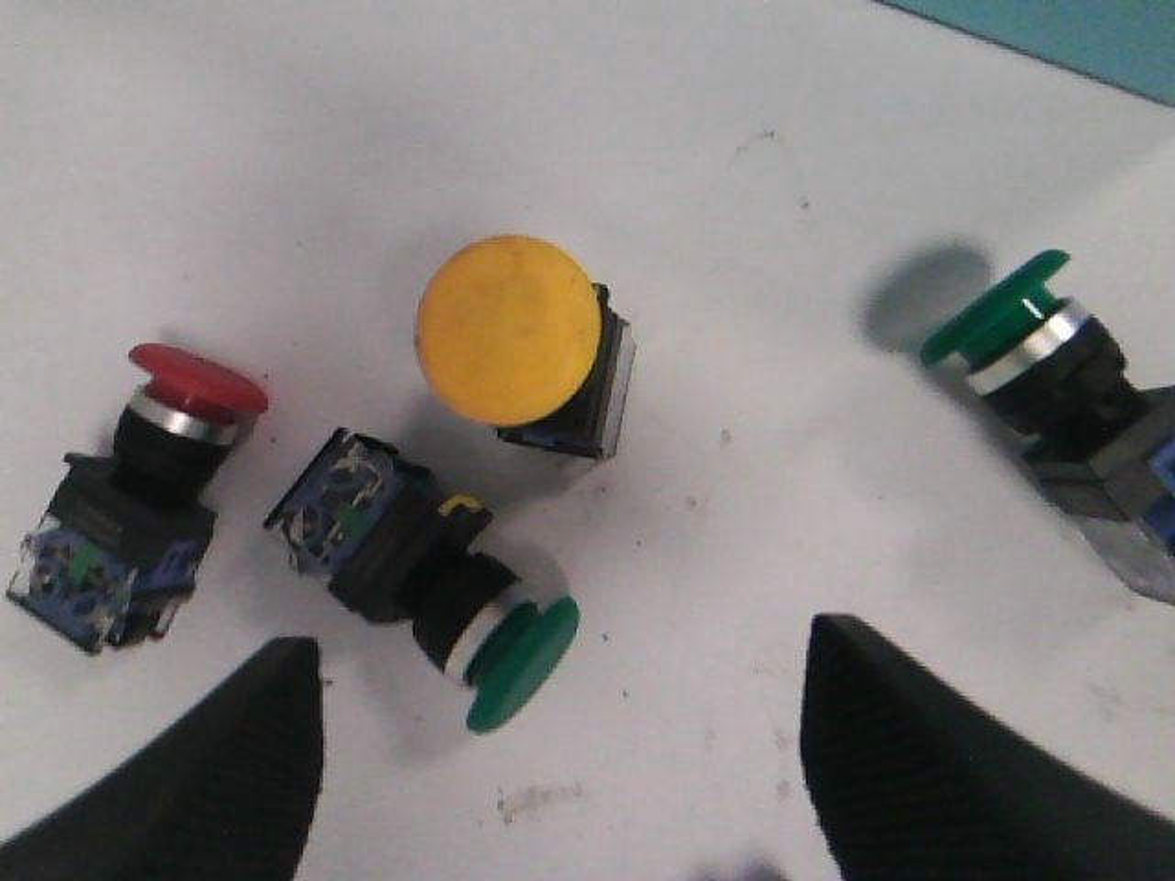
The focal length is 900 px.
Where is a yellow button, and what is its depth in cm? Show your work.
Location: (507, 320)
Endpoints: (441, 396), (574, 263)
Apparent size = √((574 - 441)² + (396 - 263)²) = 188 px
Actual size ≈ 3.8 cm
Distance from the camera = focal length × actual size / apparent size = 900 × 3.8 / 188 = 18.2 cm
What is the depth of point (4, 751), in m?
0.261
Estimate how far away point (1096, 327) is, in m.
0.195
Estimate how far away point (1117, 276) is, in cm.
23.3
